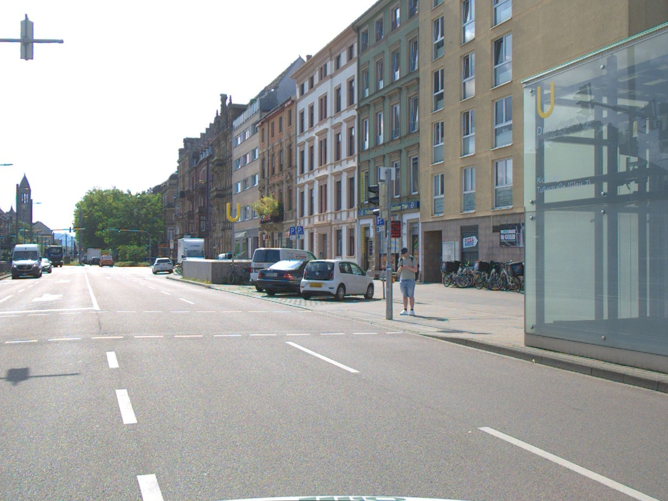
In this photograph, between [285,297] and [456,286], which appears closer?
[285,297]

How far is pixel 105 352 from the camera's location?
10.2 m

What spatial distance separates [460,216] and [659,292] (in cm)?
2606

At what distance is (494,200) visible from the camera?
32.5 meters

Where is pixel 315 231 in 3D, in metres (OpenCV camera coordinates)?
(-1.60, -1.55, 56.51)

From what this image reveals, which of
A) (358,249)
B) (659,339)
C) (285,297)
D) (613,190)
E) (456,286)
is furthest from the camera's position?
(358,249)

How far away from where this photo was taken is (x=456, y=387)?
8.02m

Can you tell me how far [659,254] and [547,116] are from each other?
9.80 feet

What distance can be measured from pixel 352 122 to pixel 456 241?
16.5 m

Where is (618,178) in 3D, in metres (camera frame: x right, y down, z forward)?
(4.02, -0.97, 9.61)

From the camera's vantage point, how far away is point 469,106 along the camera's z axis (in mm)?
33967

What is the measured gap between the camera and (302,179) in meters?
59.7

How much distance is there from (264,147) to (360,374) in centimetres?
6404

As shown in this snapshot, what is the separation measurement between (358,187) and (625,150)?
126ft

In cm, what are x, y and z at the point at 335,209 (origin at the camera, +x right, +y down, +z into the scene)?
(10, -304, 5217)

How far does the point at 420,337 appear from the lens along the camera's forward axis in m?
12.8

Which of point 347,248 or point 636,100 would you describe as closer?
point 636,100

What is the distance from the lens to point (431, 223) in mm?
37747

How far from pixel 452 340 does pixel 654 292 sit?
4.14 metres

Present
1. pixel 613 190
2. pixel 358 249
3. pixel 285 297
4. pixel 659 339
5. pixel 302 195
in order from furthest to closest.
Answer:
pixel 302 195 → pixel 358 249 → pixel 285 297 → pixel 613 190 → pixel 659 339

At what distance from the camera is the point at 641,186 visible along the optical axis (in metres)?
9.24

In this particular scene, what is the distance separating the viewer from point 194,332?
12.7 meters
